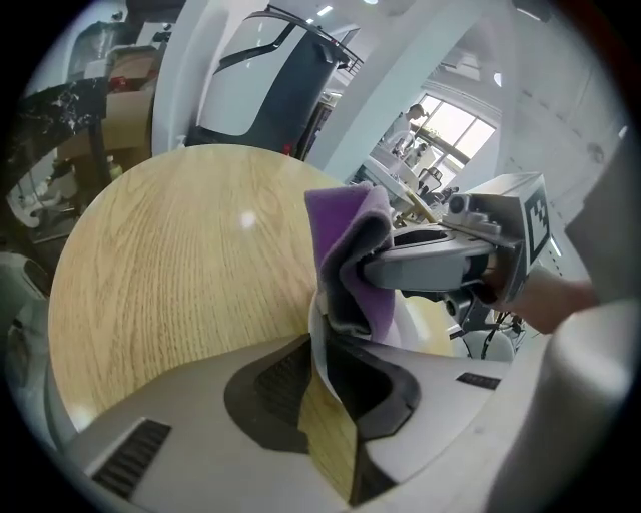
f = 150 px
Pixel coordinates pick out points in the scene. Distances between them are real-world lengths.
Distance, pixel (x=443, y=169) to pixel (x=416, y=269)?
roughly 5321 millimeters
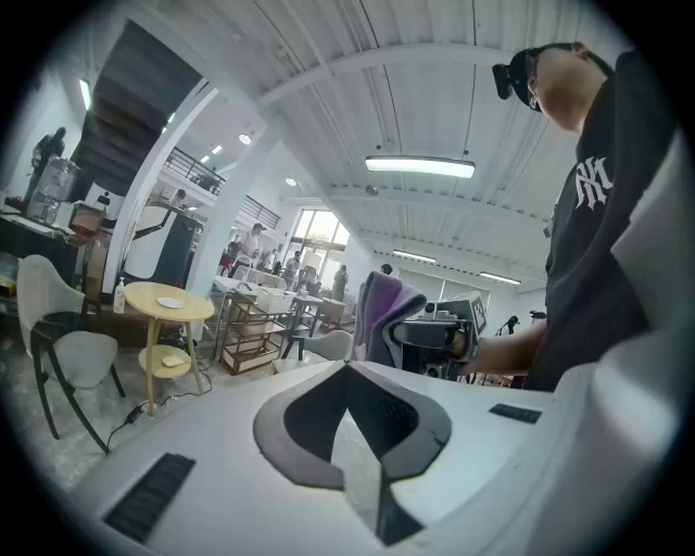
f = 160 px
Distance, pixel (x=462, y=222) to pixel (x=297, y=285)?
roughly 3766 millimeters
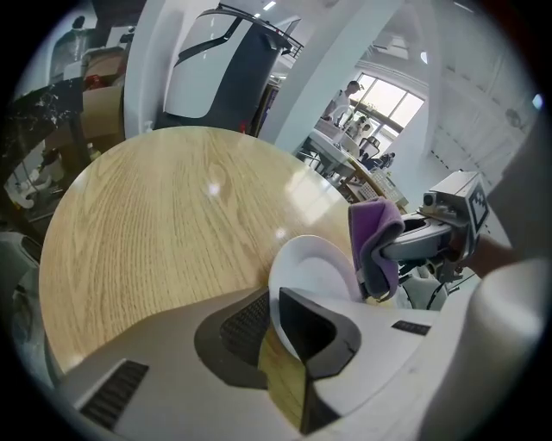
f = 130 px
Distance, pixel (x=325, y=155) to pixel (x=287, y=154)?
roughly 410 millimeters
